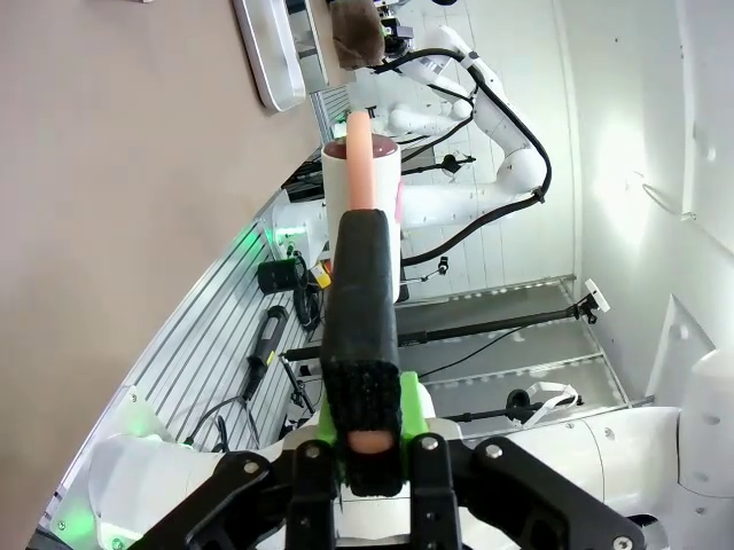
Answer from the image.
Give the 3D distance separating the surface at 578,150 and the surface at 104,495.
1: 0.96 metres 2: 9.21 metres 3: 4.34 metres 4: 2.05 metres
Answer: 3
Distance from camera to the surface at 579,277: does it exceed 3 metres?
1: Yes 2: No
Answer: 1
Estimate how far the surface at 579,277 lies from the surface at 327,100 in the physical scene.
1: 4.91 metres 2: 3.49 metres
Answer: 2
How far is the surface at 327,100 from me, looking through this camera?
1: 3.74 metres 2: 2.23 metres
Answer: 2
